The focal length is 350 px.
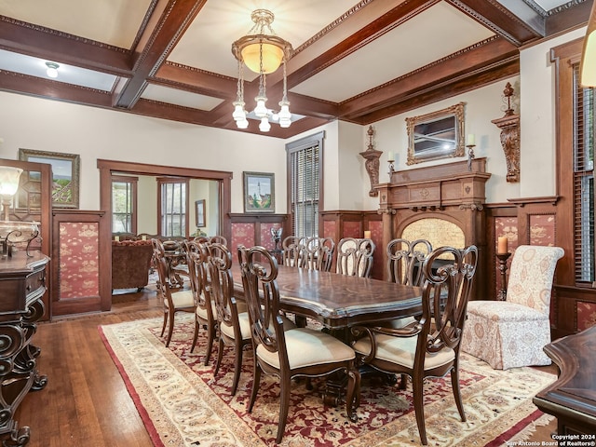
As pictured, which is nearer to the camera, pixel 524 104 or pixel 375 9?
pixel 375 9

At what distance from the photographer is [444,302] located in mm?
2191

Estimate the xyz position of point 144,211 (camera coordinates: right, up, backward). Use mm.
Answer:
(-4465, 339, -10102)

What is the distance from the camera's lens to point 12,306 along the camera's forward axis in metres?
1.82

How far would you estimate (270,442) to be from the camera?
5.96ft

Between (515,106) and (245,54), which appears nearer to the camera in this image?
(245,54)

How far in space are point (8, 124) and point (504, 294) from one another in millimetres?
6119

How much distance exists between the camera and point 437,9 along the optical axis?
3.05 meters

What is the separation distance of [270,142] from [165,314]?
3966mm

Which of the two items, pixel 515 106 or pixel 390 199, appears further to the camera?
pixel 390 199

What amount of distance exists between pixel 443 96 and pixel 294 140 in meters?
2.76

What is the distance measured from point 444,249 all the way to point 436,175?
3079 mm

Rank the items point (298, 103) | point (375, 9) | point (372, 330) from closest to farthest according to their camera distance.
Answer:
1. point (372, 330)
2. point (375, 9)
3. point (298, 103)

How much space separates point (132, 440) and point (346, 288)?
5.07 ft

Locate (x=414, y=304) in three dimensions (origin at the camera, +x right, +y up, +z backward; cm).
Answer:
(69, -47, -204)

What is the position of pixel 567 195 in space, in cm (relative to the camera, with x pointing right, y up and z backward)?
(239, 25, -308)

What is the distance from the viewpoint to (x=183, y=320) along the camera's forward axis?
14.5 ft

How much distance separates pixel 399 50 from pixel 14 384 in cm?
446

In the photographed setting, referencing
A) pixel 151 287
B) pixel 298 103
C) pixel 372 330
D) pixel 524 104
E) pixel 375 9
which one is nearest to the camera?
pixel 372 330

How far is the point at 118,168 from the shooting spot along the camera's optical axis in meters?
5.03

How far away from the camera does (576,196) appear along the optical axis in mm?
3055

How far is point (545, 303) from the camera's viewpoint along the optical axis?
290 centimetres

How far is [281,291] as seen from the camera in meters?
2.28
